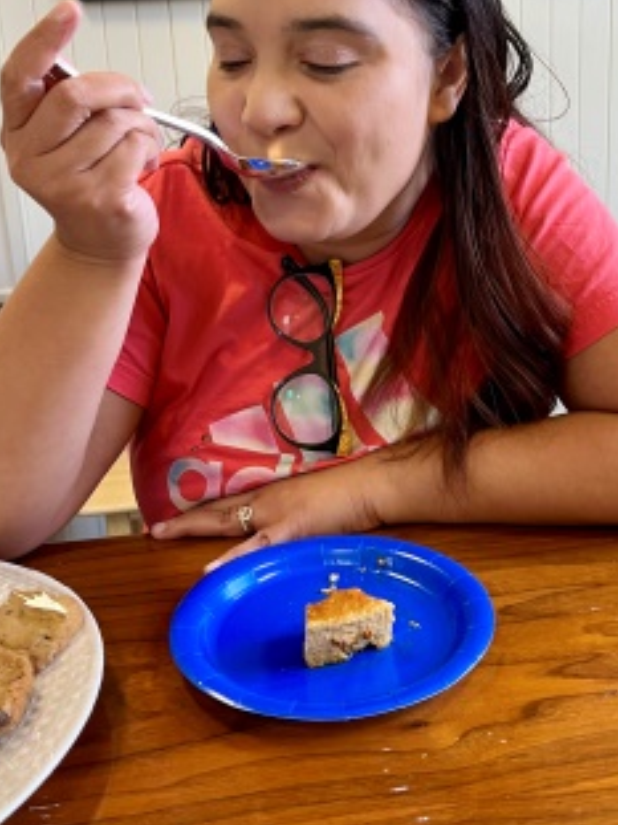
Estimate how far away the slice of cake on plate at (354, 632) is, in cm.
71.1
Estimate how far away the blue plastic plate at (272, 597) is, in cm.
74.2
